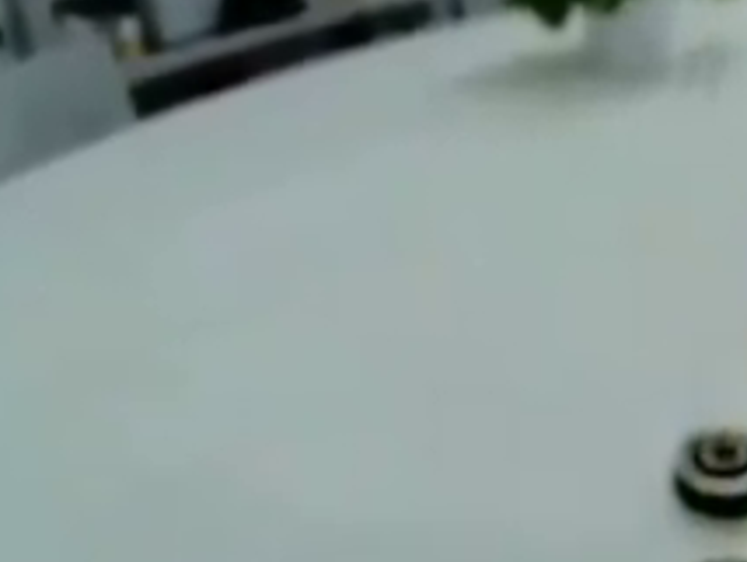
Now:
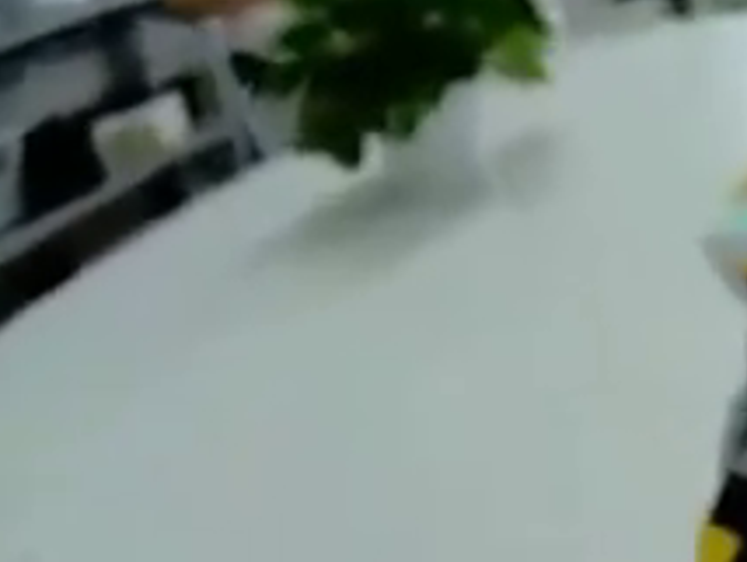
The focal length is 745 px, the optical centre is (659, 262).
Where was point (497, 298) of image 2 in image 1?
[656, 149]
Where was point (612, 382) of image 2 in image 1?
[734, 220]
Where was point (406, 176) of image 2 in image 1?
[599, 50]
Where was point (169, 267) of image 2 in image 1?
[365, 82]
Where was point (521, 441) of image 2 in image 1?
[649, 242]
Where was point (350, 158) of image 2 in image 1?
[554, 22]
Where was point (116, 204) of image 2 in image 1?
[309, 36]
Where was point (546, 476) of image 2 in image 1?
[661, 267]
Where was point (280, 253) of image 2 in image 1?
[472, 87]
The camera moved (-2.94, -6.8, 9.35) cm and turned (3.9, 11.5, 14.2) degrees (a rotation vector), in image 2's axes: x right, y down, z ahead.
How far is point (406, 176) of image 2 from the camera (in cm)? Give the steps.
Match in image 1: (599, 50)
Lens distortion: too large to triangulate
Depth by eye ≈ 85.4 cm
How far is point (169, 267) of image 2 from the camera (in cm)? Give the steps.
Match in image 1: (365, 82)
Lens distortion: too large to triangulate
Depth by eye ≈ 82.2 cm
